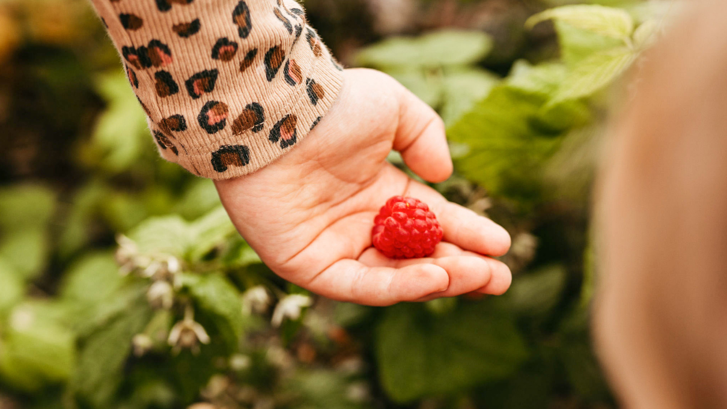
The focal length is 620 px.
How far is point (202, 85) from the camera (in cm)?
17.1
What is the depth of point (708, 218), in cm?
10.0
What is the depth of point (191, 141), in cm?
17.8
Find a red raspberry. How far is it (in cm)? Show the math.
Position in the image: (405, 228)
Edges: (374, 224), (441, 234)
Size in the image = √((441 − 374)² + (234 − 224)²) = 68 px
True size ≈ 2.0 cm
Distance = focal length × true size / size in the image = 620 × 2.0 / 68 = 18.2 cm
